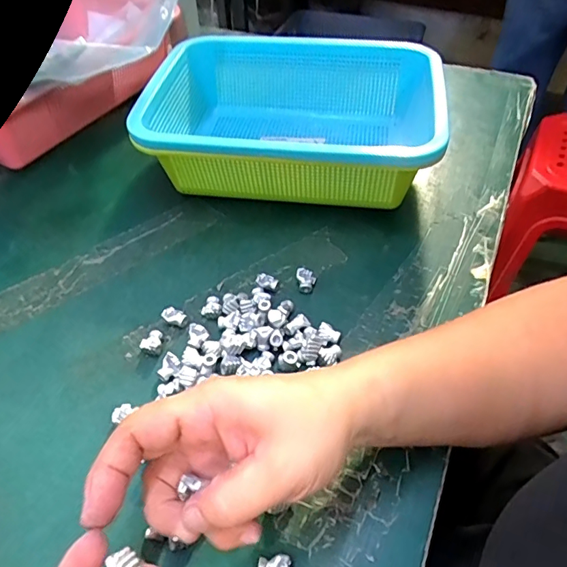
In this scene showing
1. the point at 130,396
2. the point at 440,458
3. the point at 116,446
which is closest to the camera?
the point at 116,446

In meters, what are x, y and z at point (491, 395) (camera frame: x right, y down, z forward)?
(0.113, 0.061, 0.265)

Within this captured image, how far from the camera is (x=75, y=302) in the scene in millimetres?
392

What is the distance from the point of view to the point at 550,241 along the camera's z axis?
136.2 centimetres

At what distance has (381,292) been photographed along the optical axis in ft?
1.273

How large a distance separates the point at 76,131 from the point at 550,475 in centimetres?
53.2

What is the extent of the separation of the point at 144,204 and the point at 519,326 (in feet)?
1.120

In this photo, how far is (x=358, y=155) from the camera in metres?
0.370

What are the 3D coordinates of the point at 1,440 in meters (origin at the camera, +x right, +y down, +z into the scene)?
(-0.185, 0.103, 0.318)

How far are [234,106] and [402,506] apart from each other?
424mm

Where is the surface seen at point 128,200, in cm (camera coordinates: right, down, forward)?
(-14.9, -8.0, 46.8)

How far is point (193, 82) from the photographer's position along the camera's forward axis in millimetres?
507

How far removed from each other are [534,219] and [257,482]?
2.906 ft

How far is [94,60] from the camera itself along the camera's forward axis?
16.19 inches

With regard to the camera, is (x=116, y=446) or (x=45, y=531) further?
(x=45, y=531)

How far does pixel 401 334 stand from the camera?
36.1 cm

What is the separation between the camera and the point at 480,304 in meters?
0.377

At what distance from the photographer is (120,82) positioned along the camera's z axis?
55.5 cm

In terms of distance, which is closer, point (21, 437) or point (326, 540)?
point (326, 540)

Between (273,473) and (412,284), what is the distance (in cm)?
23.1

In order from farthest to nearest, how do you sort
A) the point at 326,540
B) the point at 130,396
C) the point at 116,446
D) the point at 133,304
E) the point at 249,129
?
the point at 249,129, the point at 133,304, the point at 130,396, the point at 326,540, the point at 116,446

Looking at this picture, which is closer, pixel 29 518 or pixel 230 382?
pixel 230 382

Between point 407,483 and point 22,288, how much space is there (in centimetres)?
33.1
